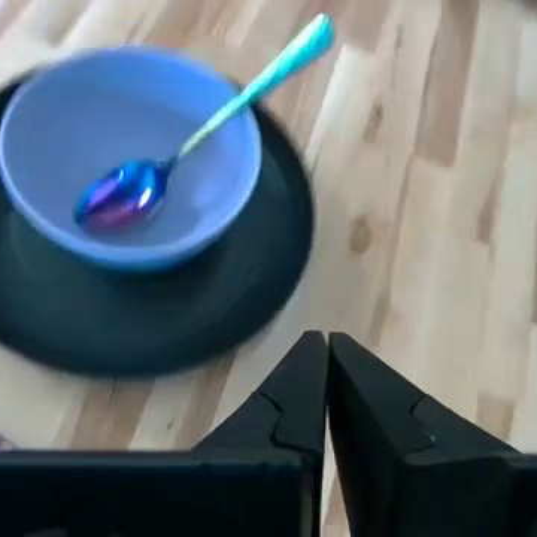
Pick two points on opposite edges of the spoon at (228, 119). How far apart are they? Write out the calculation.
Actual size ≈ 20.4 cm
Endpoints: (85, 226), (332, 43)
Apparent size = √((332 - 85)² + (226 - 43)²) = 307 px
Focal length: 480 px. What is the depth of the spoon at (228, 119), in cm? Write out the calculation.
Distance = focal length · actual size / apparent size = 480 · 20.4 / 307 = 31.9 cm
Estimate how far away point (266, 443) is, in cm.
5.9
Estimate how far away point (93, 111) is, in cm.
33.0
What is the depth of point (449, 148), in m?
0.45
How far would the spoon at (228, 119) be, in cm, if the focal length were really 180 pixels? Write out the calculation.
Distance = focal length · actual size / apparent size = 180 · 20.4 / 307 = 12.0 cm
